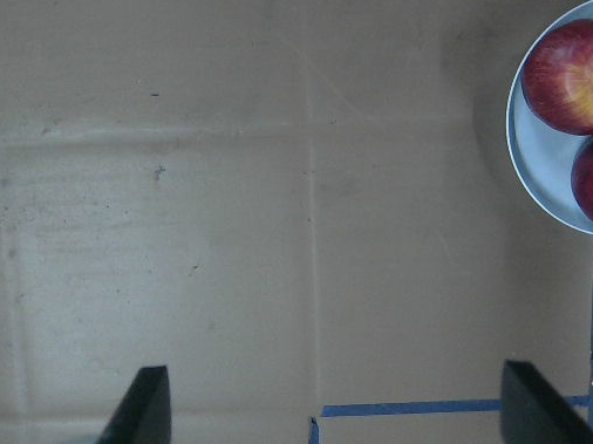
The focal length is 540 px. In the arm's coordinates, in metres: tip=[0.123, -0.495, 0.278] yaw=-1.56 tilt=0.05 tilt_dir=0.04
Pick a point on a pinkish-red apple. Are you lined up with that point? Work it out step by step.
Pinkish-red apple: pixel (587, 69)
Going straight down, the gripper lands at: (310, 234)
Offset right in the picture: about 0.180 m
Offset up in the picture: about 0.115 m
Picture right, in the arm's axes = (cos(yaw), sin(yaw)) = (cos(-1.56), sin(-1.56)) = (0.011, -1.000)
Picture up, in the arm's axes = (-sin(yaw), cos(yaw)) = (1.000, 0.011)
Move = offset right * picture right + offset up * picture up = 0.180 * (0.011, -1.000) + 0.115 * (1.000, 0.011) = (0.117, -0.179) m
New position = tip + move = (0.123, -0.495) + (0.117, -0.179) = (0.240, -0.674) m
Length of the move = sqrt(0.117^2 + (-0.179)^2) = 0.214 m
Lined up (within 0.02 m)? 0.214 >= 0.02, so no
